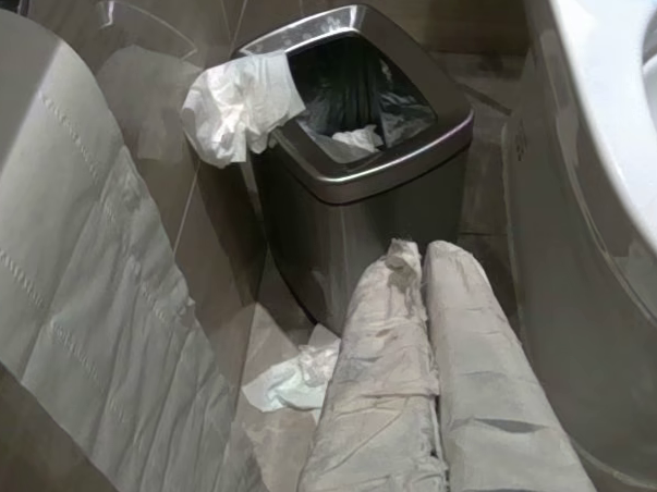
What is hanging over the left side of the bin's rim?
A crumpled piece of white tissue is hanging over it.
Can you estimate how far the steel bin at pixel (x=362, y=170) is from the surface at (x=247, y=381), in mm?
348 mm
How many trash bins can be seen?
There is one trash bin.
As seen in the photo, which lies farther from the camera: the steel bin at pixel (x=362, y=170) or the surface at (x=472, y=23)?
The surface at (x=472, y=23)
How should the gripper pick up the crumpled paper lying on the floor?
Close the fingers gently around a bunched-up part of it and lift slowly, since thin paper can tear.
